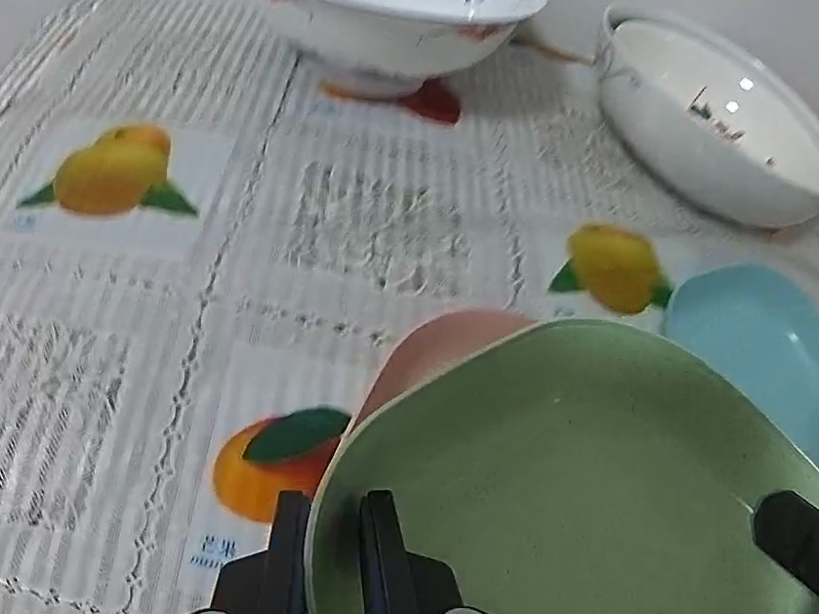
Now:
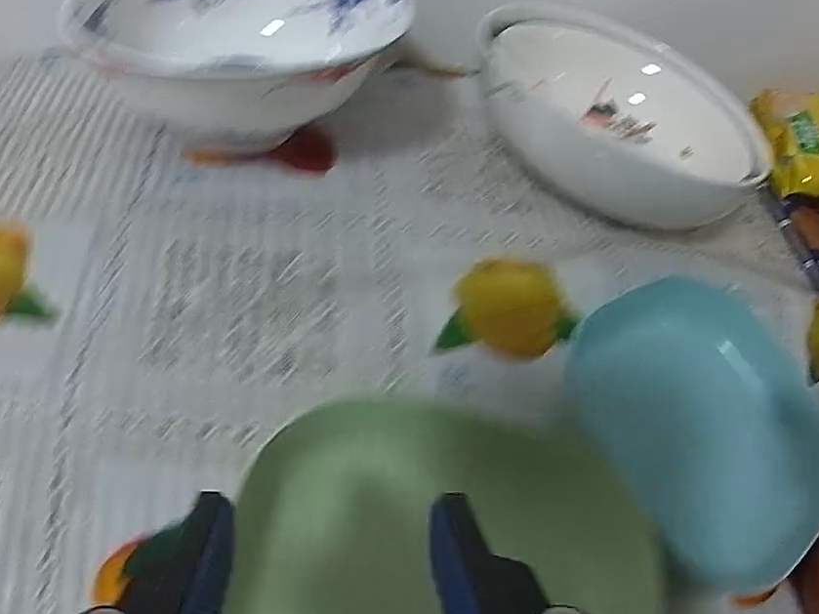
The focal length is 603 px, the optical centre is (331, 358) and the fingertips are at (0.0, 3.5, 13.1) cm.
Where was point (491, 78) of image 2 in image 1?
[610, 64]
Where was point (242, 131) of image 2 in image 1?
[386, 71]
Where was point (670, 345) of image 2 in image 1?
[747, 325]
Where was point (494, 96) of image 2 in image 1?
[610, 80]
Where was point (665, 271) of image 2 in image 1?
[746, 260]
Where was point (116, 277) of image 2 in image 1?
[256, 185]
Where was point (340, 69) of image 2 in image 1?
[490, 28]
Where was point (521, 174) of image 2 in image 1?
[625, 155]
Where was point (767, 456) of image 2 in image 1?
out of view
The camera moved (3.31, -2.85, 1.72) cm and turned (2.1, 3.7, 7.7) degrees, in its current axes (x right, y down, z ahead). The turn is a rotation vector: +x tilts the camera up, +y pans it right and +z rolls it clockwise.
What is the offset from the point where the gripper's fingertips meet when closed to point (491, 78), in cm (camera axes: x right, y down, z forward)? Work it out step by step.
Same point in image 1: (610, 64)
Lens distortion: too large to triangulate
Estimated depth: about 28.9 cm
Right of the camera: about 8.6 cm
Down from the camera: about -15.0 cm
Offset = (right, down, depth) - fingertips = (8.6, -15.0, 28.9) - (0.0, 3.5, 13.1) = (8.6, -18.5, 15.8) cm
Would closing now pinch that exact spot? no
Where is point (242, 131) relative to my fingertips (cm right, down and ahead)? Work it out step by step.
Same point in image 1: (386, 71)
Lens distortion: too large to triangulate
Estimated depth: about 26.3 cm
Right of the camera: about -4.1 cm
Down from the camera: about -10.5 cm
Offset = (right, down, depth) - fingertips = (-4.1, -10.5, 26.3) - (0.0, 3.5, 13.1) = (-4.1, -14.0, 13.2) cm
Would closing now pinch that exact spot? no
